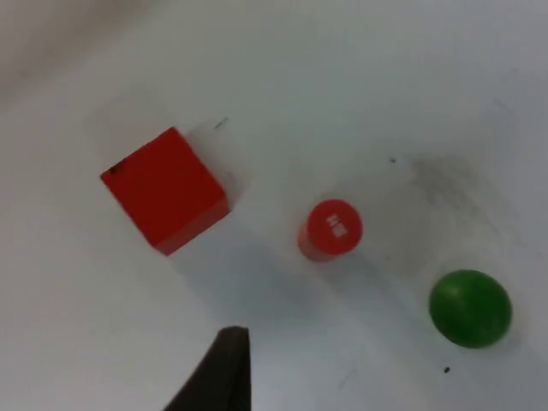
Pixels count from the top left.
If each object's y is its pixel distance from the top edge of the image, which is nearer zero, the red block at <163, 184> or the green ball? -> the red block
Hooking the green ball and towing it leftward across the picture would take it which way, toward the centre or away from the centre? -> toward the centre
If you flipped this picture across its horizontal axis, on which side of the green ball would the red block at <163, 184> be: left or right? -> left
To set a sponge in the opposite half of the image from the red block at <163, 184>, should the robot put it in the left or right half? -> right
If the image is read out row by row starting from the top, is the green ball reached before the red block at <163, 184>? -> no
